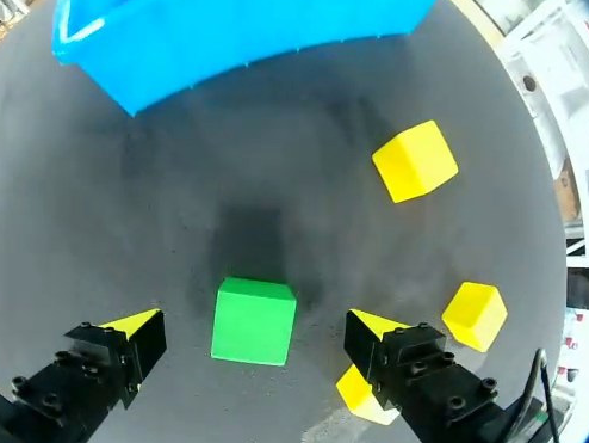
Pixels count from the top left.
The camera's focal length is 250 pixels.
**Looking at this photo, what's the depth of the small green cube at <253, 320>?**
Approximately 82 millimeters.

**Now find how far the surface at <421, 63> is from the small green cube at <253, 320>.**
Approximately 189 millimeters.

**I'd like the distance from the camera to the surface at <234, 393>.**
Approximately 107 millimeters.

